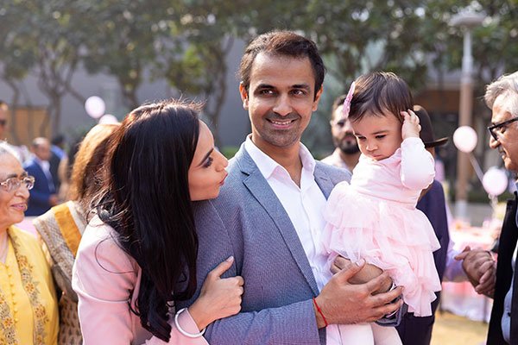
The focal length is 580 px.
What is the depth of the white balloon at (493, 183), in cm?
635.5
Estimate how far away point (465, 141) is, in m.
5.500
